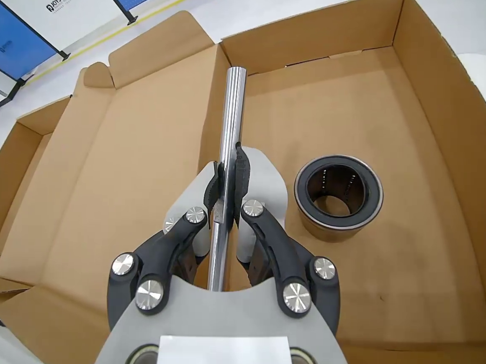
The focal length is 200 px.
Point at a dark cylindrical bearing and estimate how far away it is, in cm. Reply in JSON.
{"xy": [344, 178], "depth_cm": 14.5}
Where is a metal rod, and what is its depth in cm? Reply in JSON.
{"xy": [234, 98], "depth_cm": 12.9}
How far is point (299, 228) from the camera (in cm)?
19.3
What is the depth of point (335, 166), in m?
0.136
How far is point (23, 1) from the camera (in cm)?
209.4
